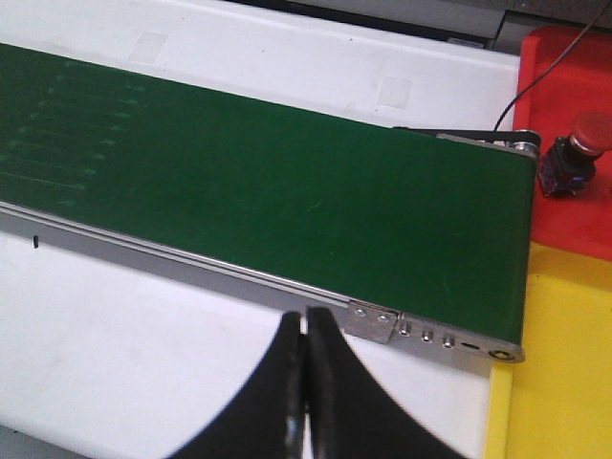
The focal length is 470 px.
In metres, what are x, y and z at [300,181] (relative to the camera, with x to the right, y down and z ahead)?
(-0.002, -0.028, 0.358)

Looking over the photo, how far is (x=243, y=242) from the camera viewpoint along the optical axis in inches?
13.13

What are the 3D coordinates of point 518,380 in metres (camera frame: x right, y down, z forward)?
(0.159, 0.119, 0.351)

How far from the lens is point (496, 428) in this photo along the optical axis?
0.314 m

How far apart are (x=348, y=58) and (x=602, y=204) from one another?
287mm

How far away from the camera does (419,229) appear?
1.103 ft

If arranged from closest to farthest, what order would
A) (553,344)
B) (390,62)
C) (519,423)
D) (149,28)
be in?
(519,423)
(553,344)
(390,62)
(149,28)

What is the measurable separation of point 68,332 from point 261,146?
0.212 metres

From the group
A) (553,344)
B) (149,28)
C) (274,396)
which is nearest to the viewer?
(274,396)

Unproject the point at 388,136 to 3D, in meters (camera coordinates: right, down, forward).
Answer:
(0.068, -0.065, 0.376)

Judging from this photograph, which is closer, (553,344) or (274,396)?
(274,396)

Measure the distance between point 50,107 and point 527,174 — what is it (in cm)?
38.7

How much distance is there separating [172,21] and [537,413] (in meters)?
0.534

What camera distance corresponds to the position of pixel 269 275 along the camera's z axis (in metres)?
0.322

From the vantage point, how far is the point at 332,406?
73mm

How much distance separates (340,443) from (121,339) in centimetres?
34.9

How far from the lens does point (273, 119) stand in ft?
1.268

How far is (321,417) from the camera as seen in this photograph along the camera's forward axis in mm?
75

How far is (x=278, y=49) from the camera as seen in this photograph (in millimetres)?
529

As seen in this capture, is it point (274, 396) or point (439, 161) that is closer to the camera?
point (274, 396)

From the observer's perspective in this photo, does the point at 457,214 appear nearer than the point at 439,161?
Yes

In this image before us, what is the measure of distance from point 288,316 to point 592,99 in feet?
1.637

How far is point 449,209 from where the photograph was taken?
34.3cm
